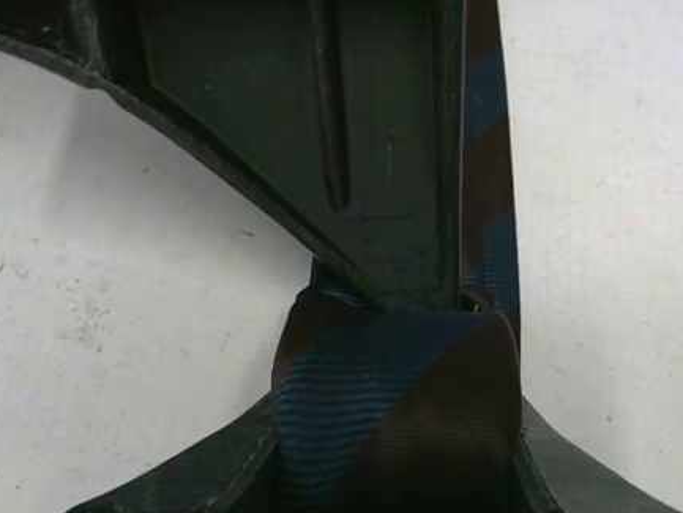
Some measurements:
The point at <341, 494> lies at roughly ten centimetres from the camera.
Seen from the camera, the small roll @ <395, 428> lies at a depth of ten centimetres.
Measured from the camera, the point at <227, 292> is seventeen centimetres away.
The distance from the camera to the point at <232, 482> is eight centimetres.
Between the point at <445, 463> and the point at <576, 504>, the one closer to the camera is the point at <576, 504>.
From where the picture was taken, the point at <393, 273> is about thirteen centimetres away.
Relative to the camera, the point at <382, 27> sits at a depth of twelve centimetres.
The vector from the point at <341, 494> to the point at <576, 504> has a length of four centimetres.
